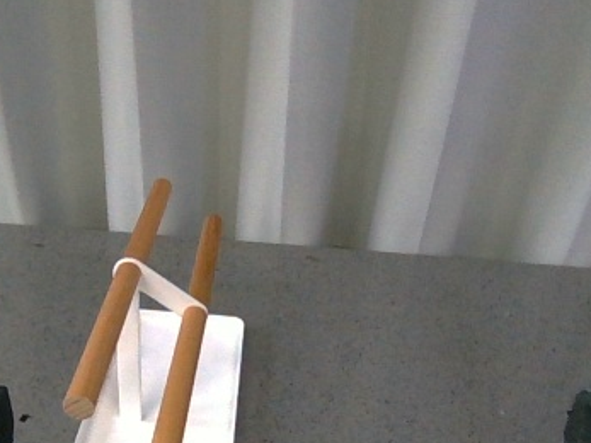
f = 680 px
How far is point (123,336) located from point (338,176)?
(a) 35 centimeters
(b) 18 centimeters
Answer: a
Let me know the depth of point (249,365).
(a) 26 centimeters
(b) 54 centimeters
Answer: b
Quick one: depth of point (41,215)?
(a) 17 centimeters
(b) 148 centimeters
(c) 72 centimeters
(d) 35 centimeters
Answer: c
